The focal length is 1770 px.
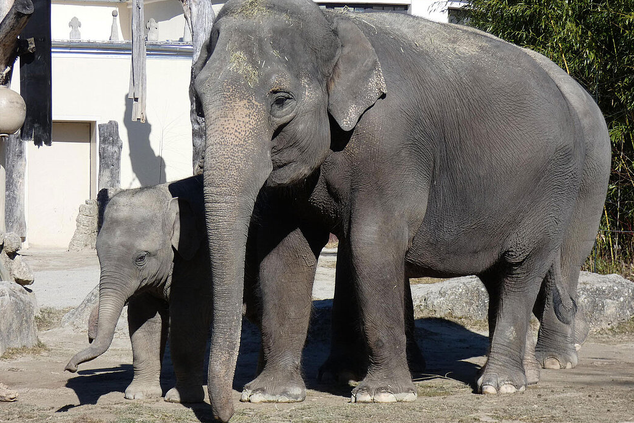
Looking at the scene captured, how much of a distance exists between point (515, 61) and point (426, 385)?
7.17 feet

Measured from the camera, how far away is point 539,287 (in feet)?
39.1

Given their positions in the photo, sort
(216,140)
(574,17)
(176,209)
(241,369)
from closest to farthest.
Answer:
(216,140), (176,209), (241,369), (574,17)

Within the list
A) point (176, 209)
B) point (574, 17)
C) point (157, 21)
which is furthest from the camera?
point (157, 21)

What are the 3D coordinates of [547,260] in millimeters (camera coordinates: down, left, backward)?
(320, -1504, -11528)

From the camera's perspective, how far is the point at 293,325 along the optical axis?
10.6m

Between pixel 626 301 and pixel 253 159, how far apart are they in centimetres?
923

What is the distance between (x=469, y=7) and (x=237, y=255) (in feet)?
61.0

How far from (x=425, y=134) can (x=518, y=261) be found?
62.9 inches

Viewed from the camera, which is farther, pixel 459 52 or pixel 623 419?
pixel 459 52

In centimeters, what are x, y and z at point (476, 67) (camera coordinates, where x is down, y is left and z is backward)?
(-88, -98, -1086)

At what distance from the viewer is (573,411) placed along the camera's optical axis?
31.8 ft

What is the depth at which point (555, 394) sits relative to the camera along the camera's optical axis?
10.8 meters

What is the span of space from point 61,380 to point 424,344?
182 inches

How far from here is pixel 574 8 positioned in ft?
71.7

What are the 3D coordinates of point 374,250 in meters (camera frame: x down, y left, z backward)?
(0.21, -0.32, -9.71)

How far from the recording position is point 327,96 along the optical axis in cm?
940

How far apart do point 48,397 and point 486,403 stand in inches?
101

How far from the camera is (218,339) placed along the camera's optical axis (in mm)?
8243

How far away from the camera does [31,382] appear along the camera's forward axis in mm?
11432

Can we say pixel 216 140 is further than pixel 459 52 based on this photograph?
No

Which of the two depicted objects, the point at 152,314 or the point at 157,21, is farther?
the point at 157,21

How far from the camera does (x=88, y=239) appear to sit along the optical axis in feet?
108
